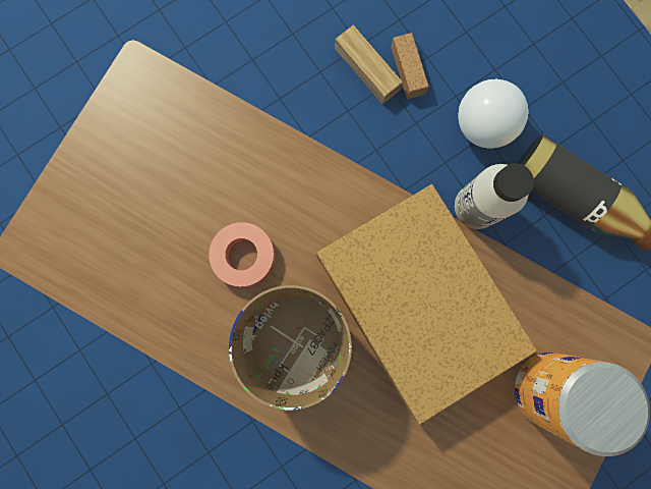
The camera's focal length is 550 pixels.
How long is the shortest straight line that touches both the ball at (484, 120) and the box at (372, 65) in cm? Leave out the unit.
6.2
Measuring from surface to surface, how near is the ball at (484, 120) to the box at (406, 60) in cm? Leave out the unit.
3.7
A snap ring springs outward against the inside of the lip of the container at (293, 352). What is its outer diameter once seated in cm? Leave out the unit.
9.8
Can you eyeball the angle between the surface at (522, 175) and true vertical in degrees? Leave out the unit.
90
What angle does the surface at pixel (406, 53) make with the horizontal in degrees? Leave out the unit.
0
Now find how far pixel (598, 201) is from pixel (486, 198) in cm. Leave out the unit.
12.5
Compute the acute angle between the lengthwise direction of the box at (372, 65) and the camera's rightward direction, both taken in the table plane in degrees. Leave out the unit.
51
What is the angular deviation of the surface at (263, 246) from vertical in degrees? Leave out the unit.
90
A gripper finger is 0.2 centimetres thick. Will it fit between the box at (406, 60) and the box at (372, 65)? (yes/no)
yes
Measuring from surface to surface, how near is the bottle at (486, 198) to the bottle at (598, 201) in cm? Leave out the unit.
1.5
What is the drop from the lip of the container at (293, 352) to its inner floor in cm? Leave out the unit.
9.3
